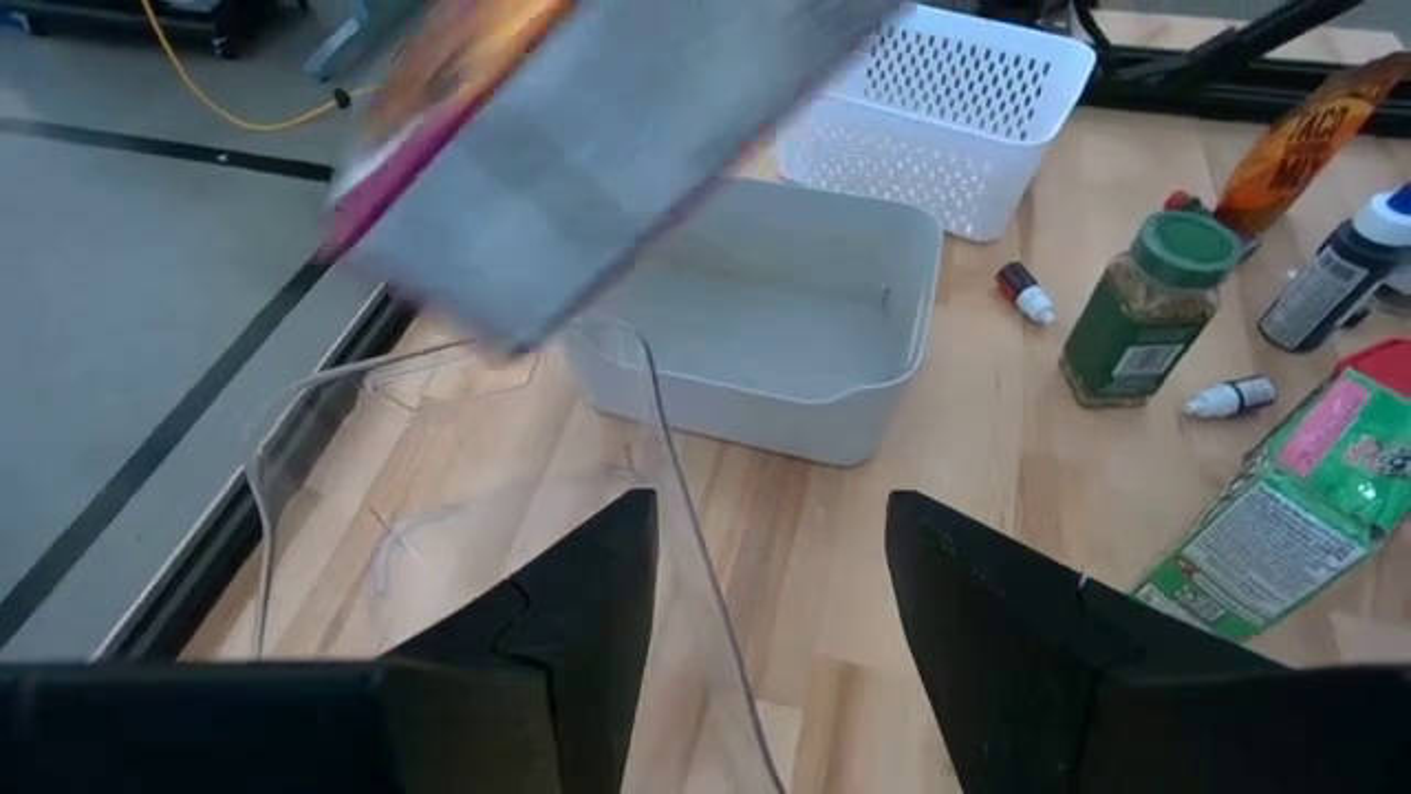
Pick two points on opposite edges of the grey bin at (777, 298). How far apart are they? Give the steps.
Real size ≈ 15.5 cm
Opposite edges: (736, 442), (789, 185)
Size in pixels = √((789 - 736)² + (442 - 185)²) = 262 px
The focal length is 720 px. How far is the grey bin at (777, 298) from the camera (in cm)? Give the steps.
Depth = focal length · real size / size in pixels = 720 · 15.5 / 262 = 42.6 cm
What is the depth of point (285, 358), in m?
1.61
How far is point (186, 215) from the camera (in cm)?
194.9
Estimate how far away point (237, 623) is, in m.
0.35
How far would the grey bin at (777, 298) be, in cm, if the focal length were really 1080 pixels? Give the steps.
Depth = focal length · real size / size in pixels = 1080 · 15.5 / 262 = 63.9 cm
